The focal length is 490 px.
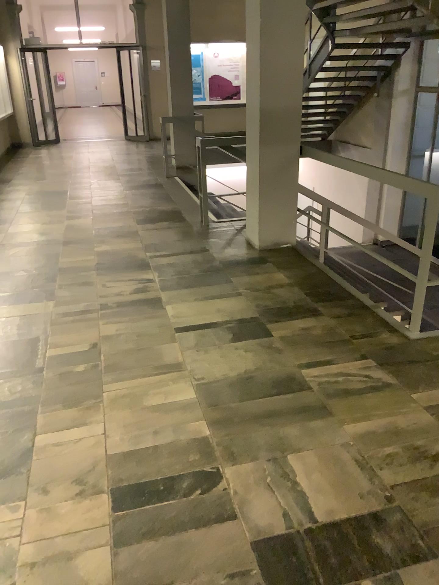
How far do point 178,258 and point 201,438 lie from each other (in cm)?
235

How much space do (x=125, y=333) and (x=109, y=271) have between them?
3.58 ft

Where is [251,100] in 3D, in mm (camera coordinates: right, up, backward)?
(272, 1529, -4012)

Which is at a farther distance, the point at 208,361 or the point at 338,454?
the point at 208,361

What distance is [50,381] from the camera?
8.46 ft

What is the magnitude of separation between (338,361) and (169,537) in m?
1.39

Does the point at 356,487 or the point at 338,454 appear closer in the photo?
the point at 356,487

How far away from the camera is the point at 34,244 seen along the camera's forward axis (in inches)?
185

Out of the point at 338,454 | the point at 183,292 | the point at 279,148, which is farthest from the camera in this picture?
the point at 279,148

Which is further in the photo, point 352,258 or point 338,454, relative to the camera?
point 352,258

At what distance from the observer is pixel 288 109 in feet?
13.4

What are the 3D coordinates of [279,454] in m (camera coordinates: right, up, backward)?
(0.25, -0.70, -2.03)

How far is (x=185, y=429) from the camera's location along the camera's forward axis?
219 centimetres

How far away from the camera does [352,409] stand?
2.30m

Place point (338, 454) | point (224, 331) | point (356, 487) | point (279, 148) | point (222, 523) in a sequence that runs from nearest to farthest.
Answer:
1. point (222, 523)
2. point (356, 487)
3. point (338, 454)
4. point (224, 331)
5. point (279, 148)

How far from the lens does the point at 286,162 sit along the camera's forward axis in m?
4.25

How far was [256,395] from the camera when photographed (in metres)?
2.43

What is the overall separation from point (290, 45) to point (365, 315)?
2266 mm

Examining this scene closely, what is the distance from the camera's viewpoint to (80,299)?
11.6 ft

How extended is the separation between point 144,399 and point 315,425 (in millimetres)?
838

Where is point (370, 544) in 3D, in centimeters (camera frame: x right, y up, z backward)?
(51, -86, -163)

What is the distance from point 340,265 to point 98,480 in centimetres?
250

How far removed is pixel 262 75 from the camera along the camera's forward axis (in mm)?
3891
